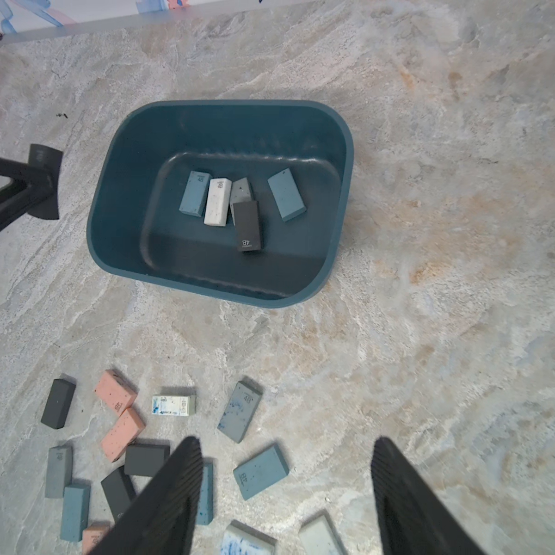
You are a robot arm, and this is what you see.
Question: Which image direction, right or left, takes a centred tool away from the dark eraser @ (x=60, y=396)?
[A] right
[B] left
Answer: A

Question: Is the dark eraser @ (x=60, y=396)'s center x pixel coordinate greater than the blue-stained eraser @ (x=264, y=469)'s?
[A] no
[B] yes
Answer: A

